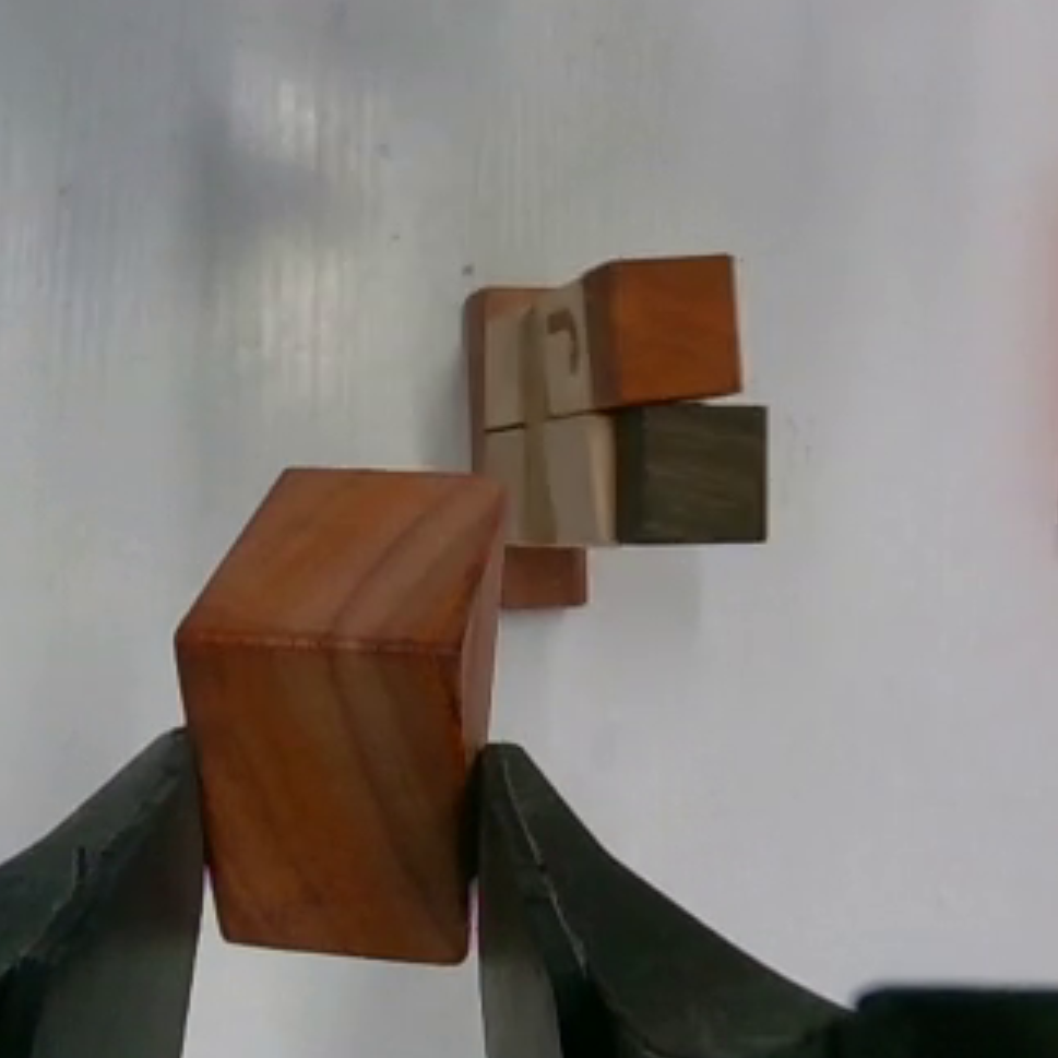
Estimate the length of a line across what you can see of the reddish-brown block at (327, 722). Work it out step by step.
Real span ≈ 5.8 cm
Edges: (307, 950), (350, 470)
Apparent span = √((350 − 307)² + (950 − 470)²) = 482 px
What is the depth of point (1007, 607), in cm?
41.3
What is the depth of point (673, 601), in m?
0.387
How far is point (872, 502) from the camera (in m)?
0.400
